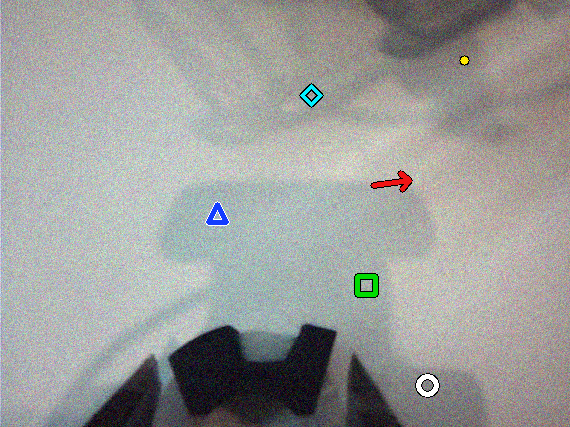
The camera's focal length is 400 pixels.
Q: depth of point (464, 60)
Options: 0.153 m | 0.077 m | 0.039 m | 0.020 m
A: 0.153 m
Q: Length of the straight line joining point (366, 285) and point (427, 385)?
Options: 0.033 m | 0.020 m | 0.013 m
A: 0.033 m
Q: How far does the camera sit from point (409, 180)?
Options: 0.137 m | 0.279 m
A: 0.137 m
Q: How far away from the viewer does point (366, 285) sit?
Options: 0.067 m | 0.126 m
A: 0.126 m
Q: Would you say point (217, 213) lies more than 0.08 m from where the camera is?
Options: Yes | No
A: Yes
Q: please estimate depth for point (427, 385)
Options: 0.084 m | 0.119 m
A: 0.119 m
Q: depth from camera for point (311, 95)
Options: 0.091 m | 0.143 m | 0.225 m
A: 0.143 m
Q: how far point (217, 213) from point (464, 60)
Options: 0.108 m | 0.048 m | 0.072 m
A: 0.108 m
